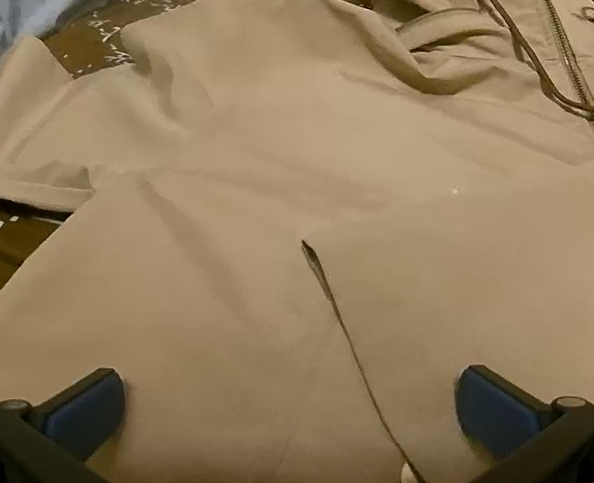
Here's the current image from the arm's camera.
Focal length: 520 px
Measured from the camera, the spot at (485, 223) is 21.1 centimetres away.
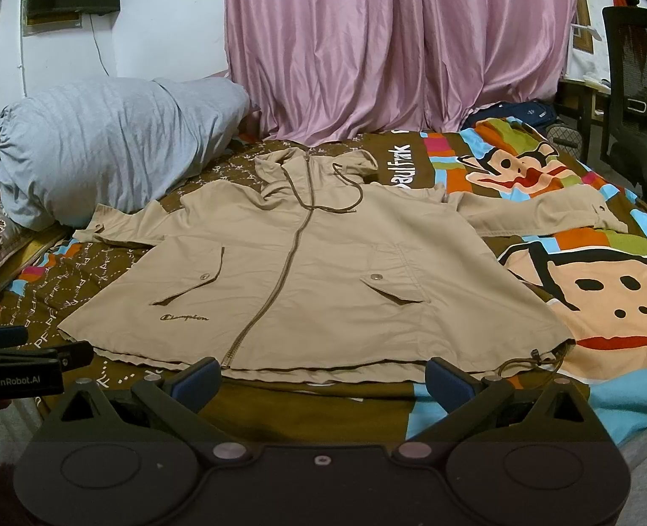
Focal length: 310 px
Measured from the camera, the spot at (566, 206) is 44.5 centimetres away.
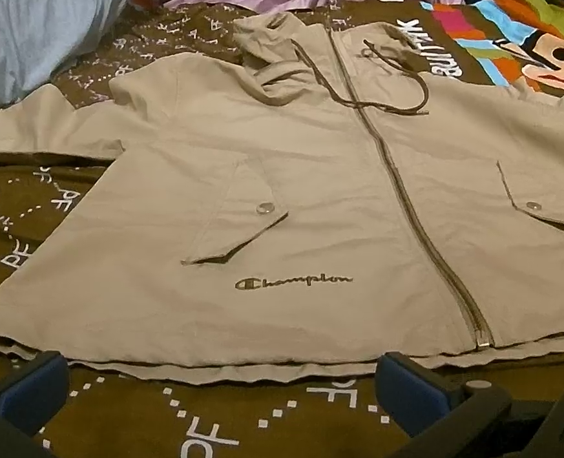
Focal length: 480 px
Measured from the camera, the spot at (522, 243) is 35.0 centimetres away.
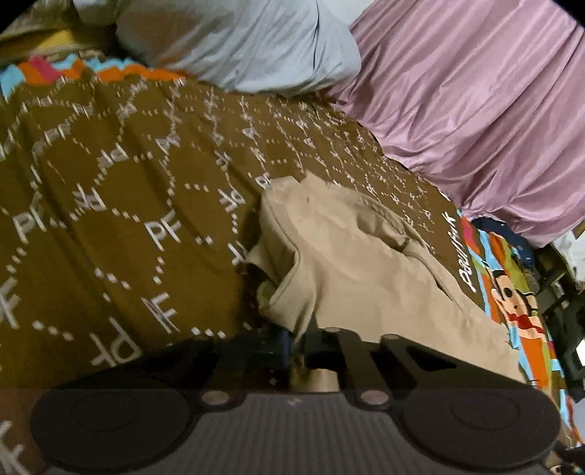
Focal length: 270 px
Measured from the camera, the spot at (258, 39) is 46.0 centimetres away.
